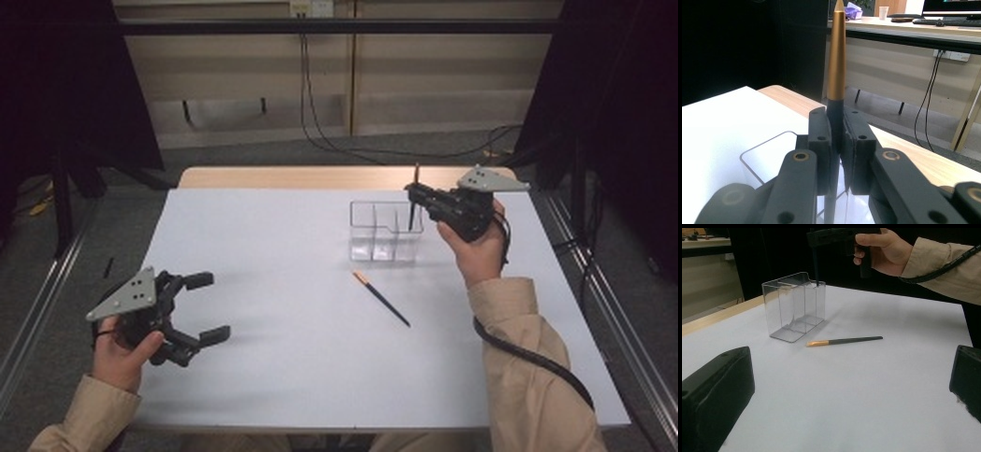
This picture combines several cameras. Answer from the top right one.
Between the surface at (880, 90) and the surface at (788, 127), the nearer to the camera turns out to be the surface at (788, 127).
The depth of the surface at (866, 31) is 3.5 feet.
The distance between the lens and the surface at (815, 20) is 4.1 feet.
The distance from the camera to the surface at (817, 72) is 4.5 feet.
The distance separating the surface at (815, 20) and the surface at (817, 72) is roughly 1.1 feet.
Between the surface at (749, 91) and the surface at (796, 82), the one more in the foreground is the surface at (749, 91).
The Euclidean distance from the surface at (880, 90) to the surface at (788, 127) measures 4.1 feet.
